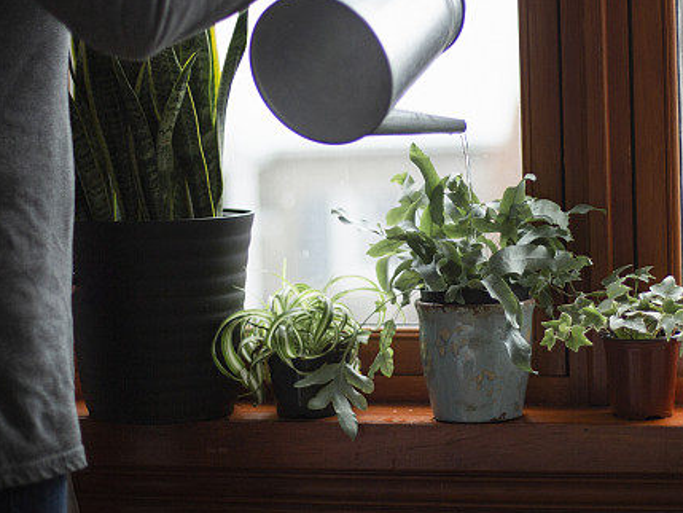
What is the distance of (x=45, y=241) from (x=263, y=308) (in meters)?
0.65

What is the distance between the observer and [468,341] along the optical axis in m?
1.32

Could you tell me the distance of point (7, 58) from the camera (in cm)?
85

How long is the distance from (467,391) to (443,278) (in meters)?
0.15

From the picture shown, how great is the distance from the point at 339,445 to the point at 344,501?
8 cm

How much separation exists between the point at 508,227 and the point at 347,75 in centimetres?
47

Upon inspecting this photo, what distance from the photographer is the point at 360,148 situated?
1.54 m

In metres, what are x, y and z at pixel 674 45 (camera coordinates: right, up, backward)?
(0.44, 0.28, -1.39)

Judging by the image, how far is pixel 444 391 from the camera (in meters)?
1.35

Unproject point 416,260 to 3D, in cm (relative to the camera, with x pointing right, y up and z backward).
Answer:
(9, 0, -136)

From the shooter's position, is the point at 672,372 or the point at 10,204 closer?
the point at 10,204

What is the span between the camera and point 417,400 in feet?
4.95

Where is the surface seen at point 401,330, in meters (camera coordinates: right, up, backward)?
(0.09, -0.10, -1.53)

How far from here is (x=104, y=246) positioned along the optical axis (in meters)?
1.36

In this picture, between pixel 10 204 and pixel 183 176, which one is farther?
pixel 183 176

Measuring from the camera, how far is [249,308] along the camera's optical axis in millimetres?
1536

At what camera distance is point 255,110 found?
5.18ft

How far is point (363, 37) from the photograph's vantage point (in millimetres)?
899

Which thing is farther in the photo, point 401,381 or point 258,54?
point 401,381

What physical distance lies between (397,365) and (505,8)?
1.71 feet

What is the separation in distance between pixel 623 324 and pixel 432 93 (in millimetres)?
434
